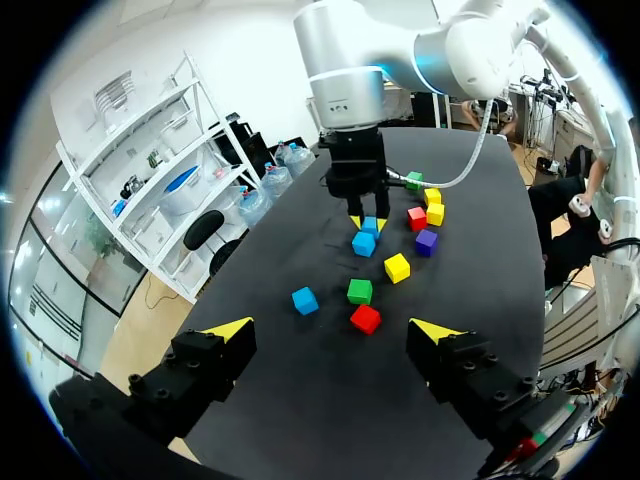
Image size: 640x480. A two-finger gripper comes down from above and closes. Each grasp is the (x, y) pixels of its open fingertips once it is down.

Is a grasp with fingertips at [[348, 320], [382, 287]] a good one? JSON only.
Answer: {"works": false, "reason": "blocked"}

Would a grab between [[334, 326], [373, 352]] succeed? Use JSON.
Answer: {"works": false, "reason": "misses"}

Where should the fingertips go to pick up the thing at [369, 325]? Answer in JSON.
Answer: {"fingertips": [[354, 335], [378, 309]]}

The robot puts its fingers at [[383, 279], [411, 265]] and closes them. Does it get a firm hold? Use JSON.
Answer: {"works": true}

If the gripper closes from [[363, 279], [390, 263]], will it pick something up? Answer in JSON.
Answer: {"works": false, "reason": "finger_hits_object"}

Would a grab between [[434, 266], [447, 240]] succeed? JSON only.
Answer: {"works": false, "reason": "slips"}

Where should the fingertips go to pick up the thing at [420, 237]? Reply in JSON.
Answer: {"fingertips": [[413, 241], [439, 252]]}

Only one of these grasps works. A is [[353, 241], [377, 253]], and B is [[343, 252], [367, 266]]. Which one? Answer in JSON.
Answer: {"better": "A", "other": "slips"}

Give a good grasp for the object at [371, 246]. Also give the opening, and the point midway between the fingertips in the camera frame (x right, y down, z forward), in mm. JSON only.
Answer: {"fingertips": [[347, 249], [383, 247]], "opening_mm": 68, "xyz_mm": [64, 7, 382]}

